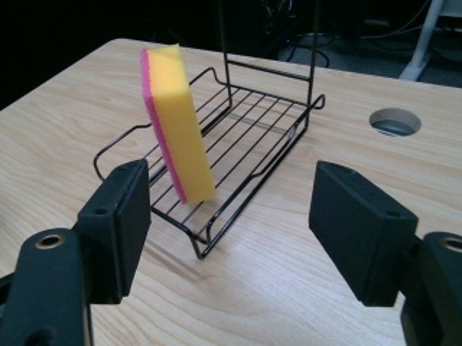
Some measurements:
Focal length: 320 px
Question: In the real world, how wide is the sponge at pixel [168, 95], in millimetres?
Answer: 28

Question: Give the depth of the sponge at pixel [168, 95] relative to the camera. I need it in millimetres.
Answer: 190

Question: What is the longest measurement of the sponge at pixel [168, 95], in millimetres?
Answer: 121

